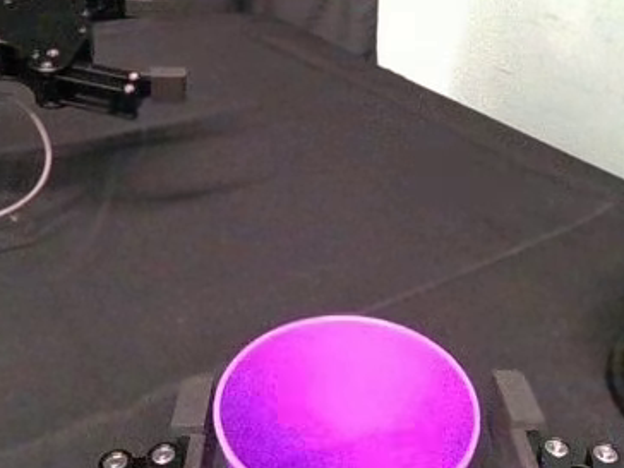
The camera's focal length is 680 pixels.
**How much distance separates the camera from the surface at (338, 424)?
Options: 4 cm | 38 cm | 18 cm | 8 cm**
18 cm

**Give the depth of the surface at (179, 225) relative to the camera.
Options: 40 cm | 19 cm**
40 cm

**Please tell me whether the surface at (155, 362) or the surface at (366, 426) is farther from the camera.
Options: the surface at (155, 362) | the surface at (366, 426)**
the surface at (155, 362)

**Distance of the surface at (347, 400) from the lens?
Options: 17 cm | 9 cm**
17 cm

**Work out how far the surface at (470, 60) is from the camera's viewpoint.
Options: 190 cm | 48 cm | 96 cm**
96 cm

